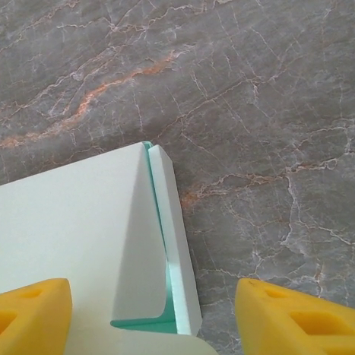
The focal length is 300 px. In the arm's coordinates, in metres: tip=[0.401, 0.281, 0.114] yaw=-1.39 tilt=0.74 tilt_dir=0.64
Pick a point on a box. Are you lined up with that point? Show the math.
Box: at (59, 229)
Spot straight below the gripper: (213, 265)
Gap right in the image ≈ -0.060 m
Gap up in the image ≈ 0.021 m
Image right, in the arm's axes = (cos(yaw), sin(yaw)) = (cos(-1.39), sin(-1.39)) = (0.180, -0.984)
Image up, in the arm's axes = (-sin(yaw), cos(yaw)) = (0.984, 0.180)
Move = gap right × image right + gap up × image up = -0.060 × (0.180, -0.984) + 0.021 × (0.984, 0.180) = (0.010, 0.063) m
Goal = tip + move = (0.401, 0.281) + (0.010, 0.063) = (0.411, 0.344) m
Length of the move = √(0.010² + 0.063²) = 0.064 m
Lined up (within 0.02 m)? 0.064 ≥ 0.02, so no
